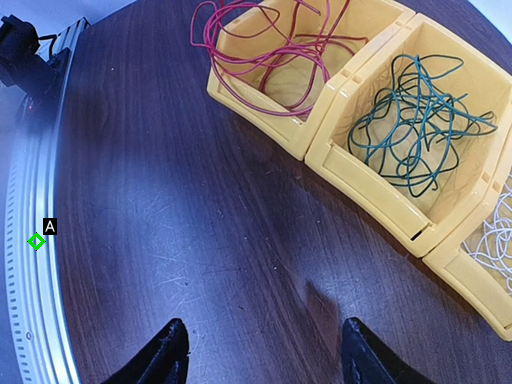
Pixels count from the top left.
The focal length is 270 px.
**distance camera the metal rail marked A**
Approximately 0.264m

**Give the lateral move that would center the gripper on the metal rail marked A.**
Left by 0.291m

